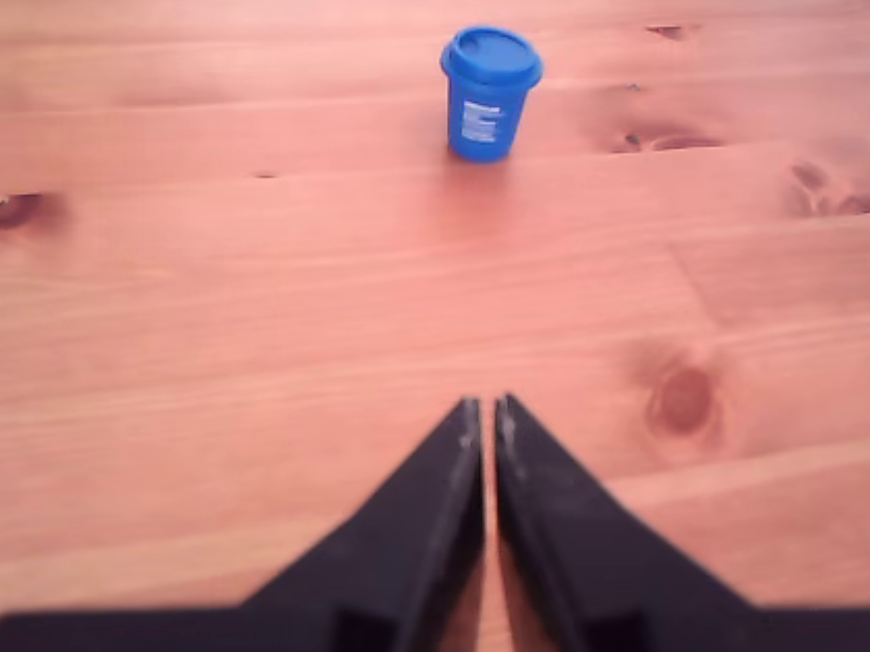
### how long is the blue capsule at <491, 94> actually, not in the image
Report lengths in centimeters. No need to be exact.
5 centimeters.

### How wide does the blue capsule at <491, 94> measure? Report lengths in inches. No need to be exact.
1 inch.

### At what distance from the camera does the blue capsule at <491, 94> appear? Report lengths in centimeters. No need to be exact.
32 centimeters.

